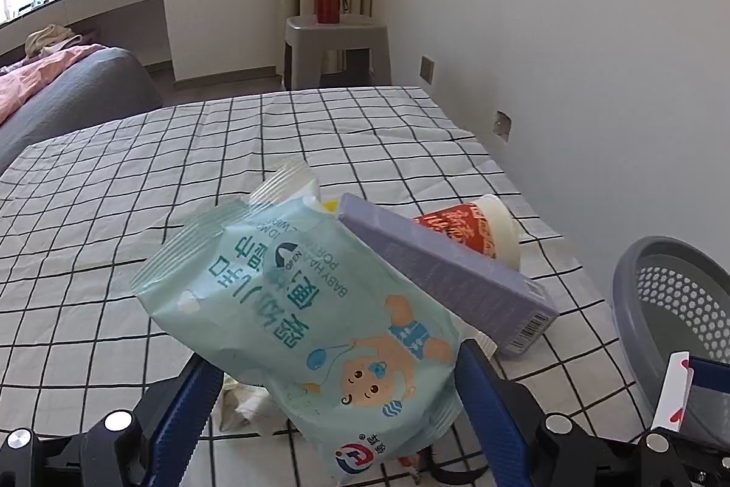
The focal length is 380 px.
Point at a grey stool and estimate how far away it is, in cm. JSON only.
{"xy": [310, 39], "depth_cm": 90.3}
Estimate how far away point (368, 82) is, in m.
1.061
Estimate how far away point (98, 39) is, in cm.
170.7
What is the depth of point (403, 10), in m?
1.263
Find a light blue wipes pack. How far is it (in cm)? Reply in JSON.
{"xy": [263, 284], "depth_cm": 9.5}
